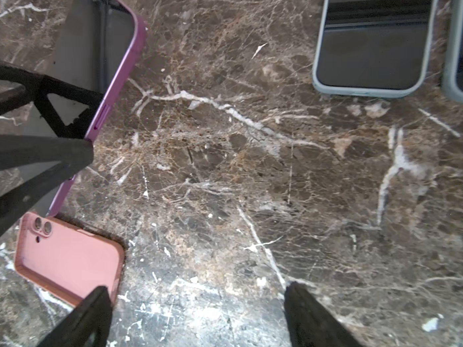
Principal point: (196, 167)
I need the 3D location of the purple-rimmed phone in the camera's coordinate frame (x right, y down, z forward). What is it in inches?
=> -2.3, -3.0, 5.2
